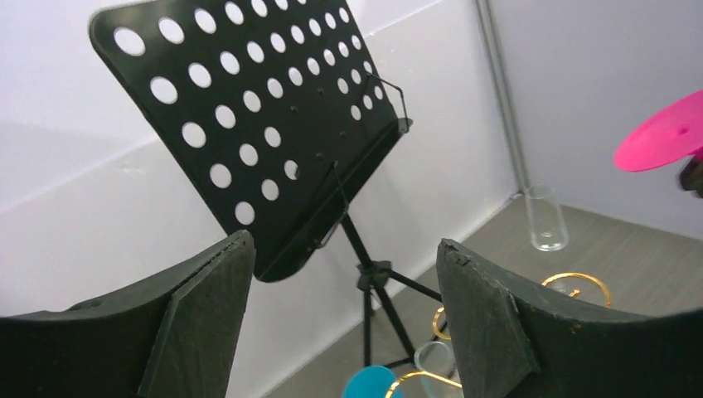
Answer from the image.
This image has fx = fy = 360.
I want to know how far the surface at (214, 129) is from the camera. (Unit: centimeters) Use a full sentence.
The depth of the surface at (214, 129) is 33.7 centimeters.
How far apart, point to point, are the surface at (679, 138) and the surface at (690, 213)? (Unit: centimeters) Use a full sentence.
From the surface at (679, 138) to the surface at (690, 213) it is 70.8 centimeters.
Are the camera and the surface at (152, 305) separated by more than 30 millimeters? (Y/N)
Y
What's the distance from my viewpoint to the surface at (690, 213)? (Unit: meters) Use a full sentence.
In this image, the depth of the surface at (690, 213) is roughly 0.714 meters.
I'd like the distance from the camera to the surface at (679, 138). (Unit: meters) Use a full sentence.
The distance from the camera to the surface at (679, 138) is 0.208 meters.
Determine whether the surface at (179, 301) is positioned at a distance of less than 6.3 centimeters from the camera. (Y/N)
N
